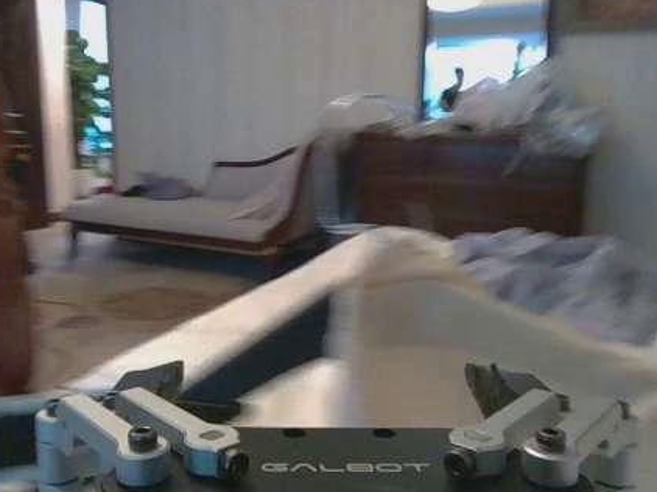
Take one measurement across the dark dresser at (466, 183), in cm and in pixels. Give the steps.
Real span ≈ 114.0 cm
Edges: (353, 182), (584, 186)
Span in pixels = √((584 - 353)² + (186 - 182)²) = 231 px
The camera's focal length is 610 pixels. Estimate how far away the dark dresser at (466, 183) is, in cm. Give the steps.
Depth = focal length × real span / span in pixels = 610 × 114.0 / 231 = 301.0 cm
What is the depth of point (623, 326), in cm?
95.7
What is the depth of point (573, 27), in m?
3.169
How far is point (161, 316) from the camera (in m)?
2.971
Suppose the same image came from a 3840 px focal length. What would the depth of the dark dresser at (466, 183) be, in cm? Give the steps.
Depth = focal length × real span / span in pixels = 3840 × 114.0 / 231 = 1895.1 cm
